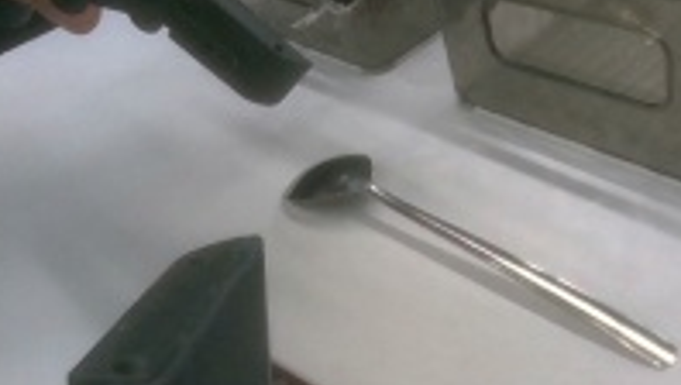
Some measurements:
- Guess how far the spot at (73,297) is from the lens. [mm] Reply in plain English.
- Looking through the camera, the spot at (73,297) is about 317 millimeters away.
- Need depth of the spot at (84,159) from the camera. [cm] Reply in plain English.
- Measured from the camera, the spot at (84,159) is 40.5 centimeters away.
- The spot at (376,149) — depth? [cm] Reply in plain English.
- Seen from the camera, the spot at (376,149) lies at a depth of 34.0 centimeters.
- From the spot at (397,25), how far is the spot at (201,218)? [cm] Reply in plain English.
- Taking depth into account, the spot at (397,25) and the spot at (201,218) are 14.0 centimeters apart.
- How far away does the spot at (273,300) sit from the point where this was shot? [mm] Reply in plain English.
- Relative to the camera, the spot at (273,300) sits at a depth of 282 millimeters.
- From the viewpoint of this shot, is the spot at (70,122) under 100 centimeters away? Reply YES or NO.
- YES
